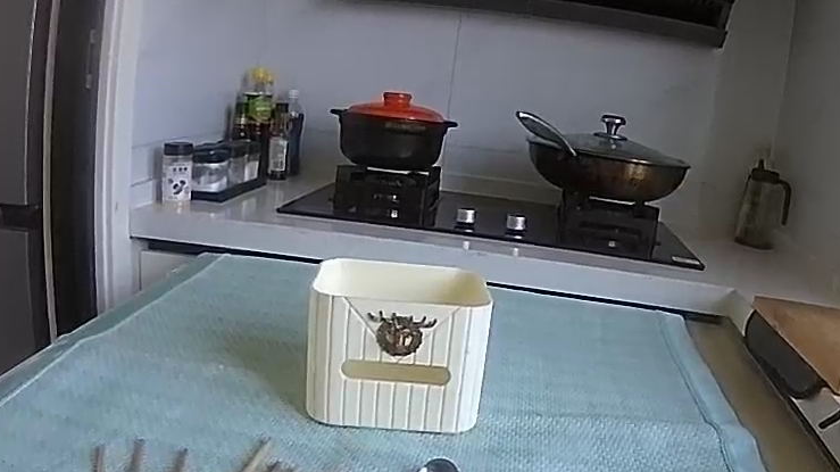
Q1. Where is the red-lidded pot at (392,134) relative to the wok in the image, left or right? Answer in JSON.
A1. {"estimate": "left"}

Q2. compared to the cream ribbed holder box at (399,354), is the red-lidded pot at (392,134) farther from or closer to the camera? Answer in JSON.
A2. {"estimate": "farther"}

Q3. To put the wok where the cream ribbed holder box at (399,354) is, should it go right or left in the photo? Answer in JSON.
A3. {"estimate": "left"}

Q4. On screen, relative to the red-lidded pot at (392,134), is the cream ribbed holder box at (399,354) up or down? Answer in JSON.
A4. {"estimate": "down"}

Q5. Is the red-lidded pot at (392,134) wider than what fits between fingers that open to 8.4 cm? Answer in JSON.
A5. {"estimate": true}

